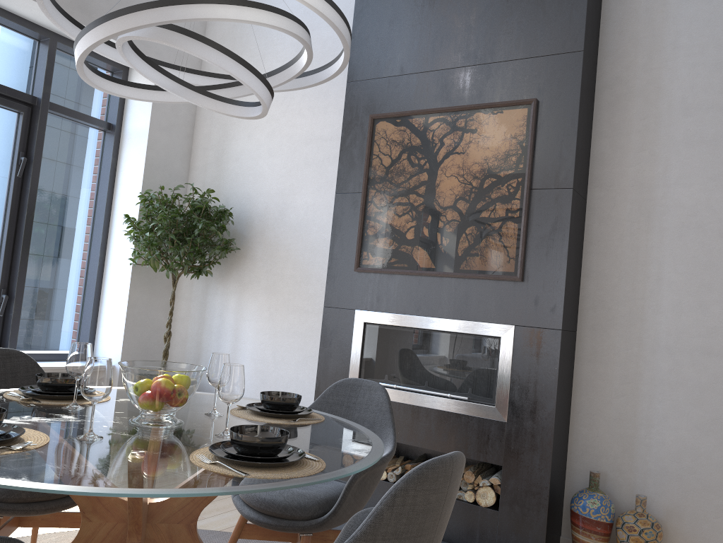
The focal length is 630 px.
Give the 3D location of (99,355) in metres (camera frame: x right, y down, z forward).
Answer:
(-2.06, 0.66, 4.93)

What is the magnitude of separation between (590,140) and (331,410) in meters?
2.09

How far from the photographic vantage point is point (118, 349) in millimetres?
4812

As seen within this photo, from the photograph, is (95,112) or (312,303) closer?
(312,303)

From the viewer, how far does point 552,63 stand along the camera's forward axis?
337 cm

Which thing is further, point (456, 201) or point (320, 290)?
point (320, 290)

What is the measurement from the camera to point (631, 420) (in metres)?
3.27

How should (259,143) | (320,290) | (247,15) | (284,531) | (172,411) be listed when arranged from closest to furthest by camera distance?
(247,15) < (172,411) < (284,531) < (320,290) < (259,143)

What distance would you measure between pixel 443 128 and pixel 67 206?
3.03m

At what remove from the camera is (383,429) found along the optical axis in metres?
2.63

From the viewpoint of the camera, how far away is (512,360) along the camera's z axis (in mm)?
3314

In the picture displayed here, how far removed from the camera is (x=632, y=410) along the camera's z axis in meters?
3.27

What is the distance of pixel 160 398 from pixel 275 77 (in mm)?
1247

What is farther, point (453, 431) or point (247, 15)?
point (453, 431)

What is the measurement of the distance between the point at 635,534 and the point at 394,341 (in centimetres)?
157

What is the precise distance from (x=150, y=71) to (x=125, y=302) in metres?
2.98

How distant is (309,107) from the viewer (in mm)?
4651

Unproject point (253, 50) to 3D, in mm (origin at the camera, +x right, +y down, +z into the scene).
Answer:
(-863, -1769, 5019)

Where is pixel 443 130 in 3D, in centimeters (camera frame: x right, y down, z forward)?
(48, -82, 366)

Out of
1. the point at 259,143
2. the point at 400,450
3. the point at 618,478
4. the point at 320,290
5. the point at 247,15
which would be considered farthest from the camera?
the point at 259,143

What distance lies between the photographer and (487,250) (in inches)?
135

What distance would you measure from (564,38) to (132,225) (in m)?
3.15

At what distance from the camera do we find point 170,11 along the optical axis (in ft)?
5.62
